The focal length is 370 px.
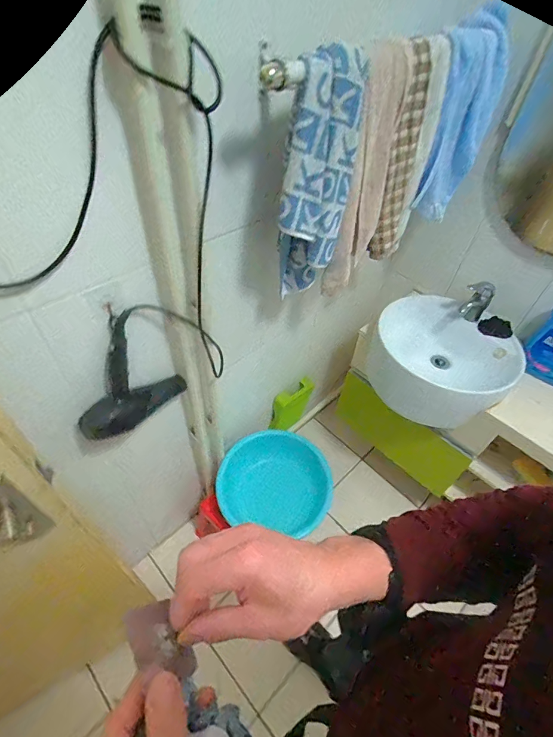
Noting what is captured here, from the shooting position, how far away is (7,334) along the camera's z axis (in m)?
0.58

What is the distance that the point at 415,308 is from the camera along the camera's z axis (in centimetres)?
121.9

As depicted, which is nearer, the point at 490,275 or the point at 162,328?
the point at 162,328

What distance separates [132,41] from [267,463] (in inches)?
42.77

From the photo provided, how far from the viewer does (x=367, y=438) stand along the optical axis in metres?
1.55

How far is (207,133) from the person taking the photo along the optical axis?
0.53 m

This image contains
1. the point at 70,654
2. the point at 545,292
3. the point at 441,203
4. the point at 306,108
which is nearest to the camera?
the point at 306,108

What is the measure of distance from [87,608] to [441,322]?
1.52 metres

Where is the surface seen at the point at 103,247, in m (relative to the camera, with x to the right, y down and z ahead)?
(-0.279, -0.194, 0.598)

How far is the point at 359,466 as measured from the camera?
1.67m

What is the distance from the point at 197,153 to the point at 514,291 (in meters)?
1.06

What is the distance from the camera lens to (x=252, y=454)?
1.25 meters

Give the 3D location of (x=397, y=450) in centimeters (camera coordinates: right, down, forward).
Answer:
(48.6, 33.0, 149.4)

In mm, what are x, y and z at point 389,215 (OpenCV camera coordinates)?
(250, -336, 820)

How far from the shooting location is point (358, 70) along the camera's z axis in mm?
545

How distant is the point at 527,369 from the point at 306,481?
0.77 m

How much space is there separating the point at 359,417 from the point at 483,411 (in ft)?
1.80

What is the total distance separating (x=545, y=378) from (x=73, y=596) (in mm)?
1667

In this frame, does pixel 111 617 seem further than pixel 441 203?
Yes

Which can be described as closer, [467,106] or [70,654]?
[467,106]

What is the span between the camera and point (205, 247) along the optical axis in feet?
3.71

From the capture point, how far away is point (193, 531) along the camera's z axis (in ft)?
4.92

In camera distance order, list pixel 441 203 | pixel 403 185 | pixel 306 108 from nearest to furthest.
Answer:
pixel 306 108, pixel 403 185, pixel 441 203
